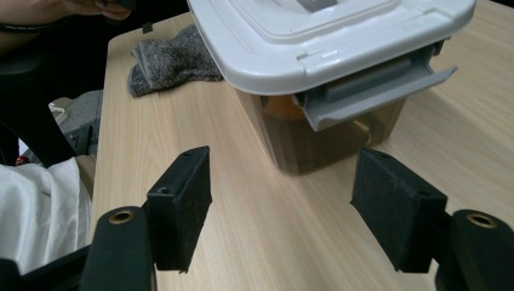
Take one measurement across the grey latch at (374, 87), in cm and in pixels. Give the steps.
Real span ~ 8.6 cm
Endpoints: (304, 113), (429, 68)
Span in pixels = sqrt((429 - 304)**2 + (113 - 68)**2) = 133 px
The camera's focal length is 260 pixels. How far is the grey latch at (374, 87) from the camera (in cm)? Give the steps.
Depth = focal length * real span / span in pixels = 260 * 8.6 / 133 = 16.8 cm
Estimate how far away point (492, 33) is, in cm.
34.4
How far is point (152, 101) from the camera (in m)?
0.382
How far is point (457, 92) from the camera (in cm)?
28.8
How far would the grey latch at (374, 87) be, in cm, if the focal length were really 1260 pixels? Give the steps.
Depth = focal length * real span / span in pixels = 1260 * 8.6 / 133 = 81.5 cm
